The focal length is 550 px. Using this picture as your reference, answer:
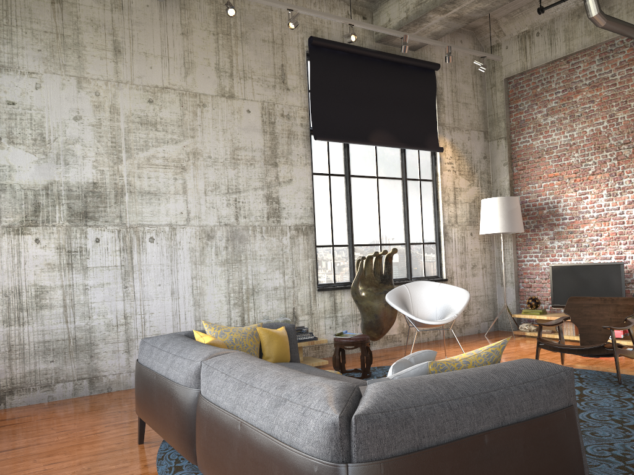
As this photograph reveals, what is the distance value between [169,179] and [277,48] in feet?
7.99

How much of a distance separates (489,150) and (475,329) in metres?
3.17

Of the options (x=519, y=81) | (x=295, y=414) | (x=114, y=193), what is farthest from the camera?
(x=519, y=81)

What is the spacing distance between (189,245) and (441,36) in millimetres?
4936

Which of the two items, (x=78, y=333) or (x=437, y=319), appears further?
(x=437, y=319)

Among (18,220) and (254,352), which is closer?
(254,352)

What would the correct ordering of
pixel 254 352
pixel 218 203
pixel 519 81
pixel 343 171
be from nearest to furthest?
pixel 254 352 < pixel 218 203 < pixel 343 171 < pixel 519 81

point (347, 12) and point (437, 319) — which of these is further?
point (347, 12)

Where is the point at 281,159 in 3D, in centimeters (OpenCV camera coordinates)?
(-48, -130, 742)

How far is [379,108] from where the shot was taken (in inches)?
329

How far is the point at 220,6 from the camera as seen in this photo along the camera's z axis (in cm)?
703

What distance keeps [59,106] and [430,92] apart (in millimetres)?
5610

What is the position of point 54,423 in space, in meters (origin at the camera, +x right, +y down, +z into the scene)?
(-2.35, 1.51, 4.91)

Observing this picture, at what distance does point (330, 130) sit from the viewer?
786 cm

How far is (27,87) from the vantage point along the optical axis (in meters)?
5.79

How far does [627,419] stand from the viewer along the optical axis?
167 inches

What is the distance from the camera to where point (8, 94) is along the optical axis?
569 cm

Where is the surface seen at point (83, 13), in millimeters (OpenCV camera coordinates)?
(-2608, -2695, 6123)

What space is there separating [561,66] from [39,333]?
827 centimetres

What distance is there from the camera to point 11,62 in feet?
18.8

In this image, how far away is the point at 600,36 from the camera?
7.99 m

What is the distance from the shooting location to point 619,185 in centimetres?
793

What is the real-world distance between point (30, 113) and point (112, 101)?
87 centimetres
